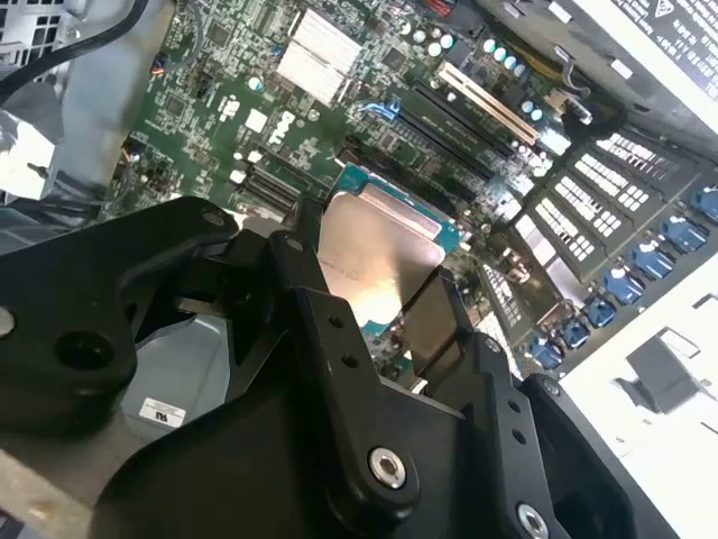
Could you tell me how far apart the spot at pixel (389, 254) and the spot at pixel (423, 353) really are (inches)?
1.3 inches

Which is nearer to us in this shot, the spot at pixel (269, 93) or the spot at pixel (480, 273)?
the spot at pixel (269, 93)

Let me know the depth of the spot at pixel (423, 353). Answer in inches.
5.3 inches

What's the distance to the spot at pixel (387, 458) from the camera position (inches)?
2.5 inches

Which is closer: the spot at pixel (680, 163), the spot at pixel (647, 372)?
the spot at pixel (680, 163)

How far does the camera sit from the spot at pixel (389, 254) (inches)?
5.6 inches

